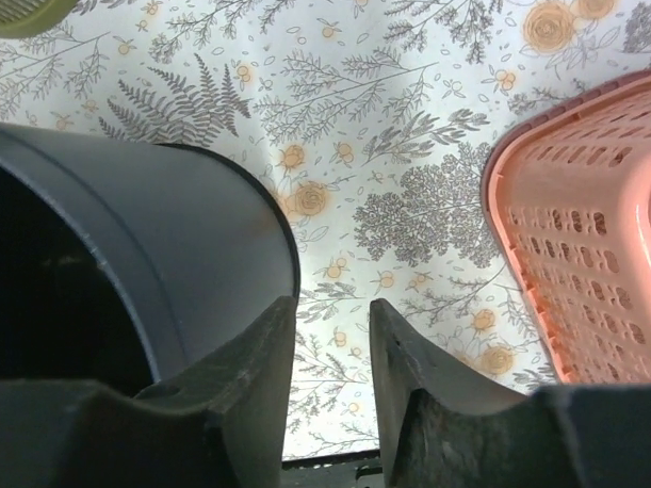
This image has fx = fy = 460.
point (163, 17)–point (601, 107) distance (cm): 36.9
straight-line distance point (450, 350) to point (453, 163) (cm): 16.5
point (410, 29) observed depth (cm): 37.9
